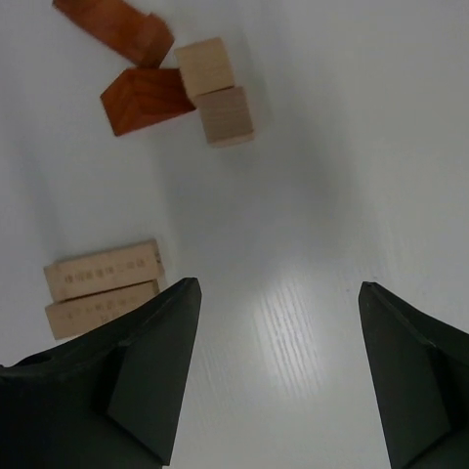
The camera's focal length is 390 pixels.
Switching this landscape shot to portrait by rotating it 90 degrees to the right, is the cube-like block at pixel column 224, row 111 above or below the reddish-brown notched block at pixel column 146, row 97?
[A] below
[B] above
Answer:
A
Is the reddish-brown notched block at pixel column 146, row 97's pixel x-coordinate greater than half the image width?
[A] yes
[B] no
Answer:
B
